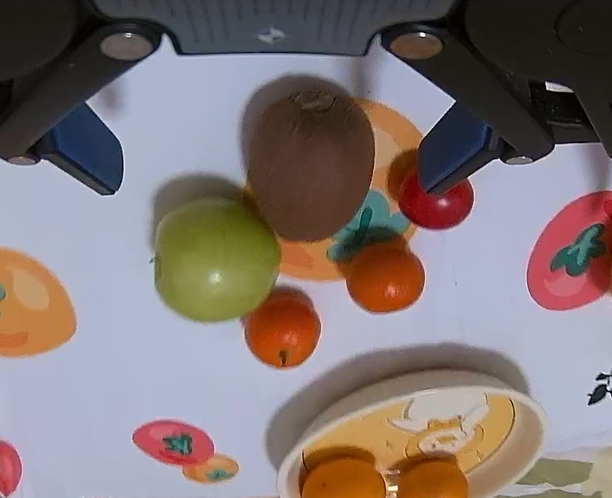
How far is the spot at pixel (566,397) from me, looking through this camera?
From the lens, the spot at pixel (566,397) is about 0.339 m away.
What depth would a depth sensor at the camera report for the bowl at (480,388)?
The z-distance from the camera to the bowl at (480,388) is 0.264 m.
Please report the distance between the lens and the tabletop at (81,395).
The depth of the tabletop at (81,395) is 0.295 m.
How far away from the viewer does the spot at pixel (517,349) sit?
The camera sees the spot at pixel (517,349) at a depth of 0.299 m.
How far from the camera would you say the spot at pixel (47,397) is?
Seen from the camera, the spot at pixel (47,397) lies at a depth of 0.294 m.
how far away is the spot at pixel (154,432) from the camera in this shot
From the lens, the spot at pixel (154,432) is about 0.322 m away.
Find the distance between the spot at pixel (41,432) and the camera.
The z-distance from the camera to the spot at pixel (41,432) is 0.317 m.
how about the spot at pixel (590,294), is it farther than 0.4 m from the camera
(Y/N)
N
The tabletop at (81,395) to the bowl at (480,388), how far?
Measured point to point, the tabletop at (81,395) and the bowl at (480,388) are 0.253 m apart.
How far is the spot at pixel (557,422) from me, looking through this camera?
The z-distance from the camera to the spot at pixel (557,422) is 0.360 m.
